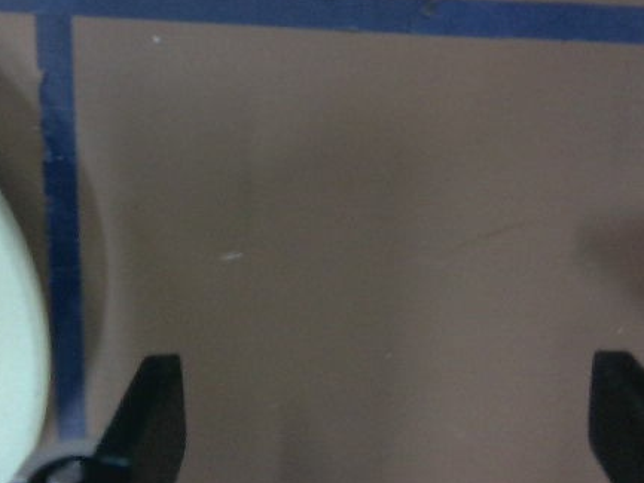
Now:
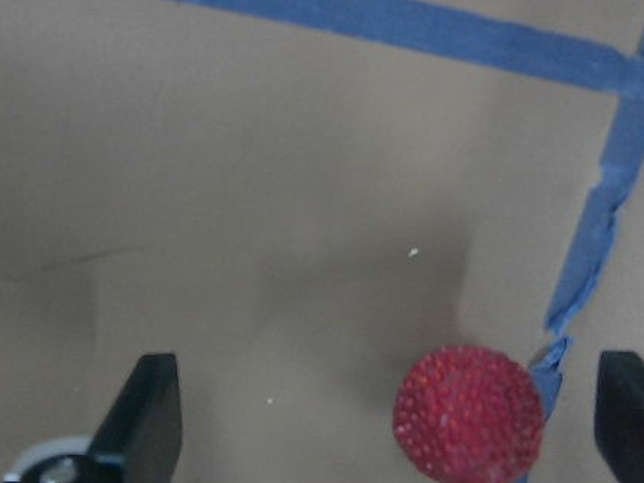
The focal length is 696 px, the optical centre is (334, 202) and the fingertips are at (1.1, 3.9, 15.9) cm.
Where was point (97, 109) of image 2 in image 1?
[505, 126]
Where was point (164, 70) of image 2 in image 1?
[554, 92]
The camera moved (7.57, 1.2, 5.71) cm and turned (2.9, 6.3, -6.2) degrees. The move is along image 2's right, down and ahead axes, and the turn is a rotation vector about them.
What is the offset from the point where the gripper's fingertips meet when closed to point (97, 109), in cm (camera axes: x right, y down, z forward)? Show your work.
Match in image 1: (505, 126)
Lens distortion: small
With the camera's turn undone = (505, 126) rotated by (-2.9, -6.3, 6.2) degrees = (430, 177)
Disparity in x = 430 - 97 = 333 px
Pixels from centre = 430 - 334 = 96 px
Depth = (focal length * move right - pixels from centre * move ahead) / disparity = (696 * 7.57 - 96 * 5.71) / 333 = (5268.72 - 548.16) / 333 = 4720.56 / 333 = 14.2 cm
Right of the camera = (x - centre x) * depth / focal length = (97 - 334) * 14.2 / 696 = -4.8 cm
Down from the camera = (y - centre y) * depth / focal length = (109 - 202) * 14.2 / 696 = -1.9 cm
Offset = (right, down, depth) - fingertips = (-4.8, -1.9, 14.2) - (1.1, 3.9, 15.9) = (-5.9, -5.8, -1.7) cm
Between the fingers? no
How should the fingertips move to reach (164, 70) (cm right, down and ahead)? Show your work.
Match in image 1: (554, 92)
Lens distortion: small
With the camera's turn undone = (554, 92) rotated by (-2.9, -6.3, 6.2) degrees = (480, 150)
Disparity in x = 480 - 164 = 316 px
Pixels from centre = 480 - 334 = 146 px
Depth = (focal length * move right - pixels from centre * move ahead) / disparity = (696 * 7.57 - 146 * 5.71) / 316 = (5268.72 - 833.66) / 316 = 4435.06 / 316 = 14.0 cm
Right of the camera = (x - centre x) * depth / focal length = (164 - 334) * 14.0 / 696 = -3.4 cm
Down from the camera = (y - centre y) * depth / focal length = (70 - 202) * 14.0 / 696 = -2.7 cm
Offset = (right, down, depth) - fingertips = (-3.4, -2.7, 14.0) - (1.1, 3.9, 15.9) = (-4.5, -6.6, -1.9) cm
Between the fingers? no
